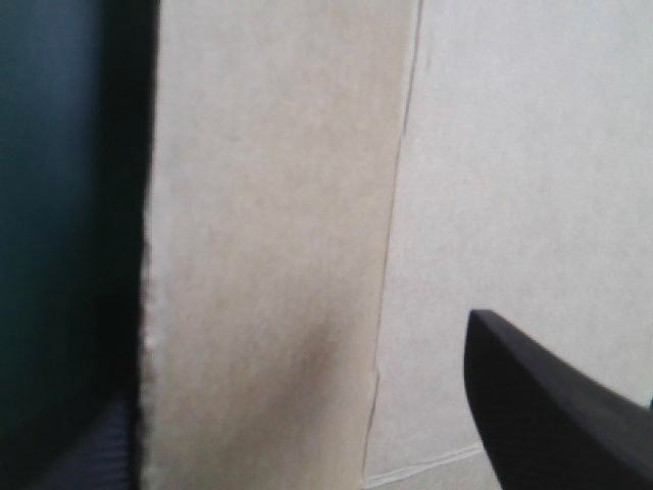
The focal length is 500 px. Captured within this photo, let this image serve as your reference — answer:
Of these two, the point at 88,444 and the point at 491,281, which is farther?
the point at 491,281

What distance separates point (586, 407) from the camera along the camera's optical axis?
0.251 feet

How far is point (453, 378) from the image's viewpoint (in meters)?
0.217

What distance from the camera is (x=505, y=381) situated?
9.7 cm

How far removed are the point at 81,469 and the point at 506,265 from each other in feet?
0.625

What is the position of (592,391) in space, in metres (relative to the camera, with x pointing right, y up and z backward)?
(0.043, -0.028, -0.082)

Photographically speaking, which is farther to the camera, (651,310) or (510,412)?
(651,310)

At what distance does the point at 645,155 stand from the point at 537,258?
0.283ft

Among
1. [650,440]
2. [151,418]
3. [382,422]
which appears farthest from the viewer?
[382,422]

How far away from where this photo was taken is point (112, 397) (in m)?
0.083

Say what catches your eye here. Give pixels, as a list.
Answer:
- board (277, 204)

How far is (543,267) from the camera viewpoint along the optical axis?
234 millimetres

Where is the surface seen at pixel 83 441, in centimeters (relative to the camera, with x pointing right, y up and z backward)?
(-3.3, -3.1, -7.1)

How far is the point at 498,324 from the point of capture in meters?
0.109

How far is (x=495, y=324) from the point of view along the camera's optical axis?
0.356ft

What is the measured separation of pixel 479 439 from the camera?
23.1cm

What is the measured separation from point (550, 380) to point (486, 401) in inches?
0.97

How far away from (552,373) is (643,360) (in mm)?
251
